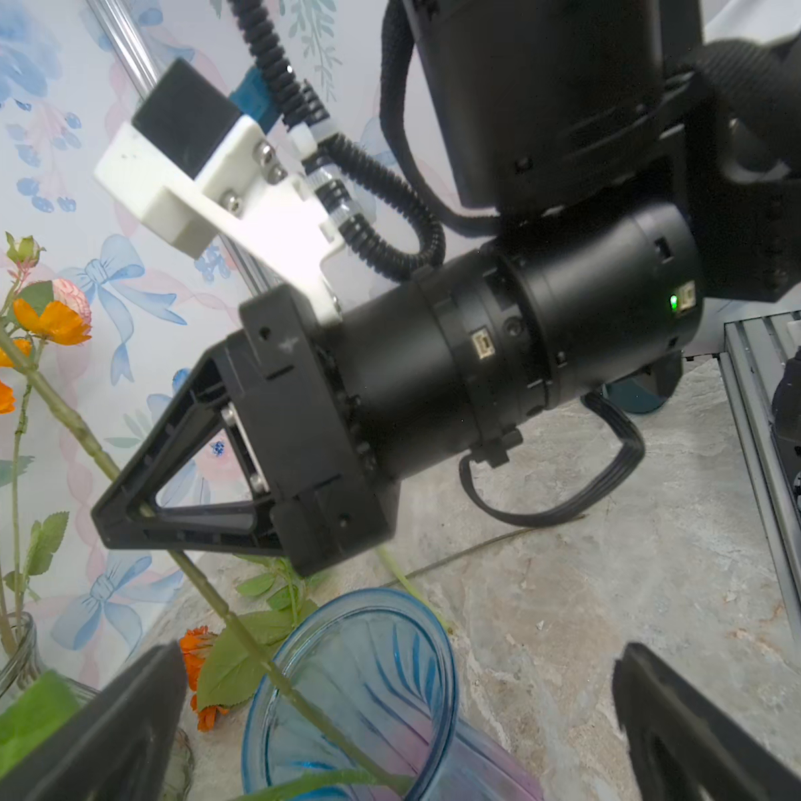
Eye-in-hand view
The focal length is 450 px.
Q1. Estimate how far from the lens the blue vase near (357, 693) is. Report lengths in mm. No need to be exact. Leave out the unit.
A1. 233

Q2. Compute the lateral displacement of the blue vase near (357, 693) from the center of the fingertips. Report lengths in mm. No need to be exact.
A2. left by 22

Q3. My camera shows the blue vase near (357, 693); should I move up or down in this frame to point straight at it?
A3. down

